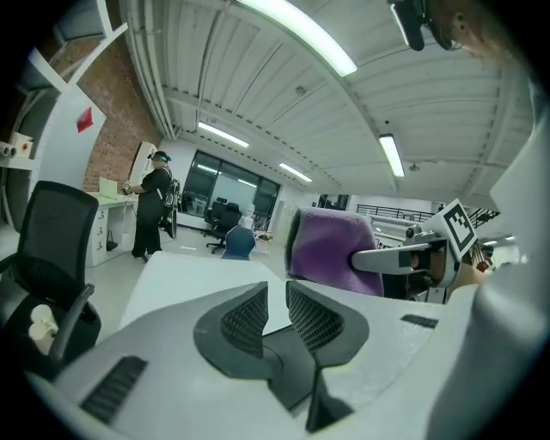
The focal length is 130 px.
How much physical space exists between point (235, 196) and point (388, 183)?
499.5 cm

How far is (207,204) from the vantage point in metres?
4.288

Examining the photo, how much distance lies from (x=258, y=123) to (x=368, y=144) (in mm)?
2311

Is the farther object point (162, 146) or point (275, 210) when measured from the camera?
point (275, 210)

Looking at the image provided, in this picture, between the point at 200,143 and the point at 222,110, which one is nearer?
the point at 222,110

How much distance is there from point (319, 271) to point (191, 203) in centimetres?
487.2

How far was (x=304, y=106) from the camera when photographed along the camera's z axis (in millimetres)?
1703

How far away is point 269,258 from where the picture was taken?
11.786 ft

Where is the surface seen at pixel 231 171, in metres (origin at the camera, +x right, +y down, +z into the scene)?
(-1.649, -1.752, 4.584)

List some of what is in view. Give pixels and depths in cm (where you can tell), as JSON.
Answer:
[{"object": "cloth", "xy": [331, 250], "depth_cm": 15.9}, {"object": "person", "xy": [155, 202]}]

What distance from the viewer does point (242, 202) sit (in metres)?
4.904

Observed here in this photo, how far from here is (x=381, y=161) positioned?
2.279 m

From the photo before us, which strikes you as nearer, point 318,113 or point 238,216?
point 318,113

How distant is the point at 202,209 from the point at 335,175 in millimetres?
4624

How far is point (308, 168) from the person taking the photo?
11.978 feet

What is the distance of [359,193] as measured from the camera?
426.7 centimetres

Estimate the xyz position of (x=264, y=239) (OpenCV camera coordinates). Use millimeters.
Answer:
(-311, 584, 3515)

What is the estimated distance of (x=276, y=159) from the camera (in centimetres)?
405.5
